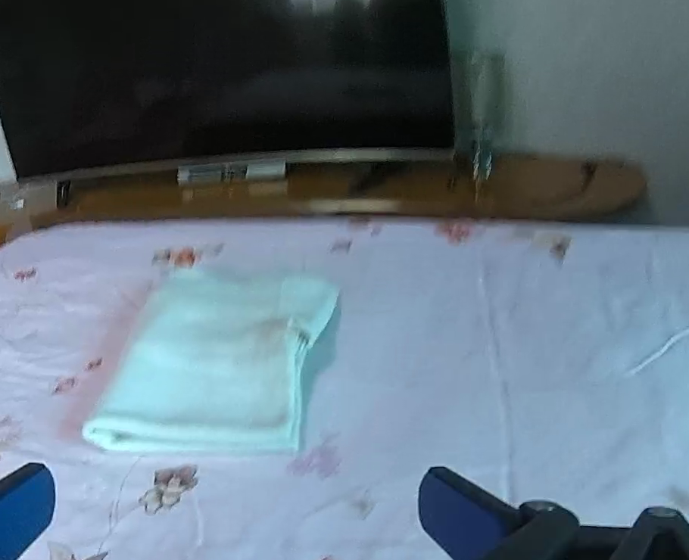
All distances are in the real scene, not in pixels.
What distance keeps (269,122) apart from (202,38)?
0.820 ft

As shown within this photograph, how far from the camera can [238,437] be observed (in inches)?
16.78

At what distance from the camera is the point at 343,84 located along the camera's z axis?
1.172 m

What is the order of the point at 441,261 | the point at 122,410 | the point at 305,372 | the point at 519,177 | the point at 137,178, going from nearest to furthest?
the point at 122,410 → the point at 305,372 → the point at 441,261 → the point at 519,177 → the point at 137,178

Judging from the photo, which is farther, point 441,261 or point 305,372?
point 441,261

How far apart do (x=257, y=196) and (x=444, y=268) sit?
0.676 meters

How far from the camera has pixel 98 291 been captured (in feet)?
2.237

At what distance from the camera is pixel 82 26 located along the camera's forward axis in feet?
3.818

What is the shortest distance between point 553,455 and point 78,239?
0.768 metres

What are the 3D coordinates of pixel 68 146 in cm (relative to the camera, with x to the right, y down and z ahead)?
(-70.9, -37.0, 132.8)

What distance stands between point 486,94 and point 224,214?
2.206 ft

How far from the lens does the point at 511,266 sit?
69.7 centimetres

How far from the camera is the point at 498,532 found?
95 mm

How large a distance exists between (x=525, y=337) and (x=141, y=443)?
1.255ft

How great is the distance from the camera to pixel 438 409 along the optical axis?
46.4 cm

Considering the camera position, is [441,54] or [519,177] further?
[519,177]

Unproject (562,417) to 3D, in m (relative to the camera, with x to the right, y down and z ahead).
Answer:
(0.190, 0.111, 0.446)

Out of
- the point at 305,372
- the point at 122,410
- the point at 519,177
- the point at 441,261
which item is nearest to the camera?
the point at 122,410

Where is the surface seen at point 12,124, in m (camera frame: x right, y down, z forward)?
(-0.885, -0.455, 1.311)

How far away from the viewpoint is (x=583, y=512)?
354mm

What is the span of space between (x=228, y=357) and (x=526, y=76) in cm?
116.5

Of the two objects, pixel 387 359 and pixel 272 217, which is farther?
pixel 272 217

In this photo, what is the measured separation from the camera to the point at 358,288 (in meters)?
0.661
